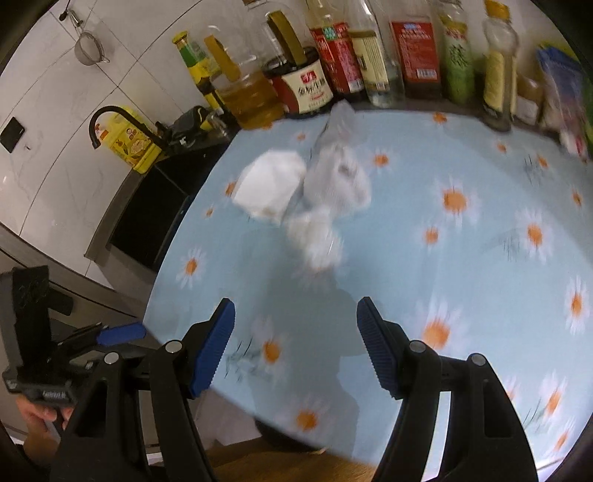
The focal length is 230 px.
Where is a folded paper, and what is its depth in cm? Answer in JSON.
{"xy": [269, 185], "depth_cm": 25.6}
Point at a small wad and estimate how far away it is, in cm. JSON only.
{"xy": [315, 235], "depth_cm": 19.8}
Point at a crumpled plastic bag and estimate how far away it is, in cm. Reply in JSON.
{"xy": [339, 178], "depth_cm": 18.7}
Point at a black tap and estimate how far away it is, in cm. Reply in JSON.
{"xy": [141, 126], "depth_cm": 49.0}
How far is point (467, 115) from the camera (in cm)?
22.3
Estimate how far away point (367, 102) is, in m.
0.32
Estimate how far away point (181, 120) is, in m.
0.54
